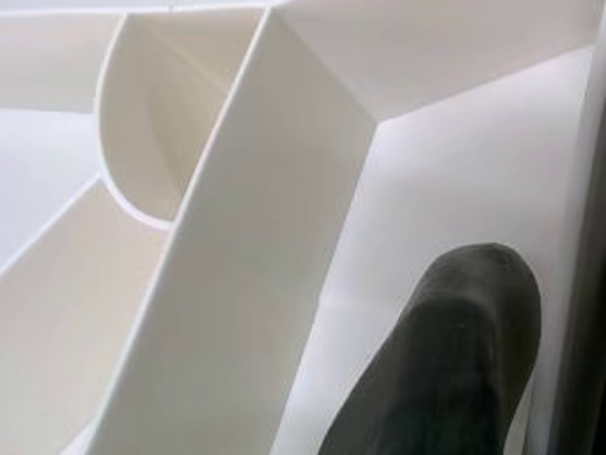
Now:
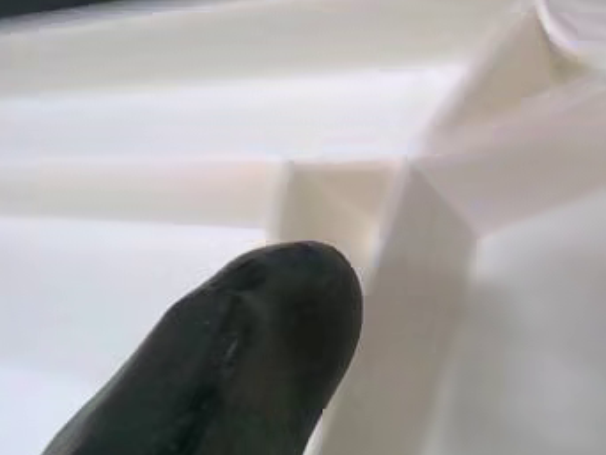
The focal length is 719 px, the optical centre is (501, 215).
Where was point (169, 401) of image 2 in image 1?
on the gripper
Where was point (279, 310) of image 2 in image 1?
on the gripper
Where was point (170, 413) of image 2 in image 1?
on the gripper
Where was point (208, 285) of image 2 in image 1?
on the gripper
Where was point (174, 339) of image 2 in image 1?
on the gripper
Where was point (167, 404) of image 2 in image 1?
on the gripper
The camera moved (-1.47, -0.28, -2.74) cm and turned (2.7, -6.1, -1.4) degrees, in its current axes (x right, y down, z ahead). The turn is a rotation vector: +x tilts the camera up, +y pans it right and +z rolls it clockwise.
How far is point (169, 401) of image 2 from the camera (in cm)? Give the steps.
Same point in image 1: it moves with the camera, so can't triangulate
Depth ≈ 6.1 cm
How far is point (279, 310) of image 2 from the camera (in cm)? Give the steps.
Same point in image 1: it moves with the camera, so can't triangulate
Depth ≈ 8.0 cm
